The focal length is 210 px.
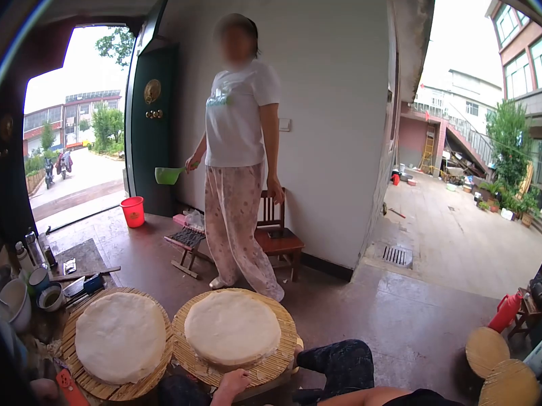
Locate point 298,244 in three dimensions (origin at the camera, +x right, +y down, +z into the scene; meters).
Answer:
(0.178, 0.268, 1.326)

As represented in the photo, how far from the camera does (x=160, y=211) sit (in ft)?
7.722

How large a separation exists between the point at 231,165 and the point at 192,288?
99.5cm

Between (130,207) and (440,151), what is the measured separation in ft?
22.629

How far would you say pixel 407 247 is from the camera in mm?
1911

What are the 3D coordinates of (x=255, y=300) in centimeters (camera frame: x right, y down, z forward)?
(-7.0, 40.5, 80.2)

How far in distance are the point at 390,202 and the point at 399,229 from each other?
1.004 meters

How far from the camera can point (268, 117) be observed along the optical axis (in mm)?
850

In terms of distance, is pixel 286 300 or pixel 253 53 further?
pixel 286 300

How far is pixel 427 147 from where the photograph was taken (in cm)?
499.3

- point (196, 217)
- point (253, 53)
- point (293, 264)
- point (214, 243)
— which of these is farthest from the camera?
point (196, 217)

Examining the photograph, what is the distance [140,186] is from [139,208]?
1.538ft

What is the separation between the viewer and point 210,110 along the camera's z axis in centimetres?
85.9

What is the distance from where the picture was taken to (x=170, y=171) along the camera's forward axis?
1.083 m

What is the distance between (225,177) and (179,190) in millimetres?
1506

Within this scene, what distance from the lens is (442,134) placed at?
3.936m

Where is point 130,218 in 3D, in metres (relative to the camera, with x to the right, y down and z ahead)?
(-1.635, 0.168, 2.014)

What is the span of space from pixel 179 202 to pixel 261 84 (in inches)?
74.13

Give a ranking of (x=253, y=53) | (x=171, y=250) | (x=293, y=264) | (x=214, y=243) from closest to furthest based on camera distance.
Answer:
(x=253, y=53)
(x=214, y=243)
(x=293, y=264)
(x=171, y=250)

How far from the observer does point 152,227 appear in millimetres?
2174

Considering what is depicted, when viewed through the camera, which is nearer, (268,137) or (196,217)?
(268,137)

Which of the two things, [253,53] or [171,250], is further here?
[171,250]

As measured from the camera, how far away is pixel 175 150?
2.024m
